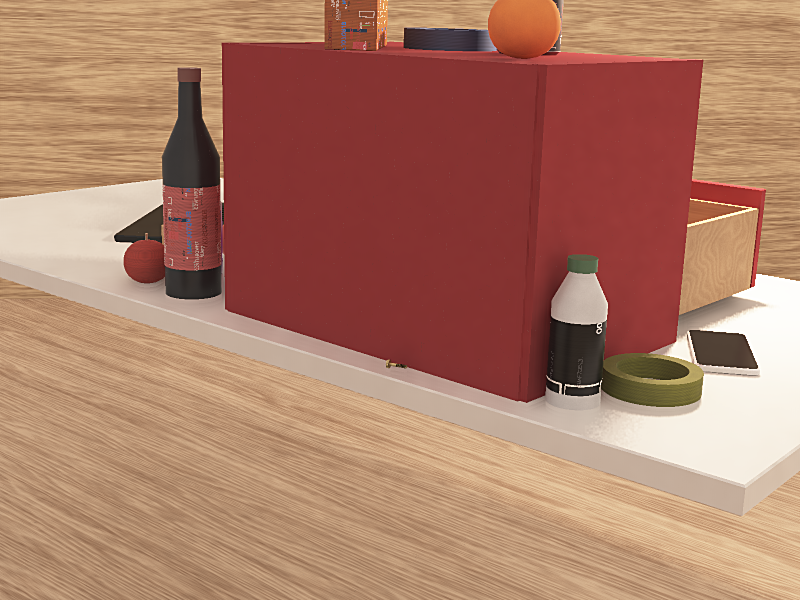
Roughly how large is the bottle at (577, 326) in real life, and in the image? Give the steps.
Real span ≈ 15.6 cm
Edges: (572, 409), (583, 254)
Apparent span = √((583 - 572)² + (409 - 254)²) = 155 px
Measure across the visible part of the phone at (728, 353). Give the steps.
Real span ≈ 7.3 cm
Edges: (690, 350), (754, 355)
Apparent span = √((754 - 690)² + (355 - 350)²) = 64 px
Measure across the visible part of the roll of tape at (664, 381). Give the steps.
Real span ≈ 10.1 cm
Edges: (603, 375), (702, 385)
Apparent span = √((702 - 603)² + (385 - 375)²) = 100 px
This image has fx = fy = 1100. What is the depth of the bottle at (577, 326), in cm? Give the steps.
Depth = focal length × real span / apparent span = 1100 × 15.6 / 155 = 110.7 cm
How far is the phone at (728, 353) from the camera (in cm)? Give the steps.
Depth = focal length × real span / apparent span = 1100 × 7.3 / 64 = 125.5 cm
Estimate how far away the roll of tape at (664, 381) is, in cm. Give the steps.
Depth = focal length × real span / apparent span = 1100 × 10.1 / 100 = 111.1 cm
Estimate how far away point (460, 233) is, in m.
1.140
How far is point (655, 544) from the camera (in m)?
2.209
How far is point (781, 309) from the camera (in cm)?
151.2
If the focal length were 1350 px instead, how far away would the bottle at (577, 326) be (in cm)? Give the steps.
Depth = focal length × real span / apparent span = 1350 × 15.6 / 155 = 135.9 cm
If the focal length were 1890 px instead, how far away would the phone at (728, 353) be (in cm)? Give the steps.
Depth = focal length × real span / apparent span = 1890 × 7.3 / 64 = 215.6 cm
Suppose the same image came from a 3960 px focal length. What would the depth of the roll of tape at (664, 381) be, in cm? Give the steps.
Depth = focal length × real span / apparent span = 3960 × 10.1 / 100 = 400.0 cm
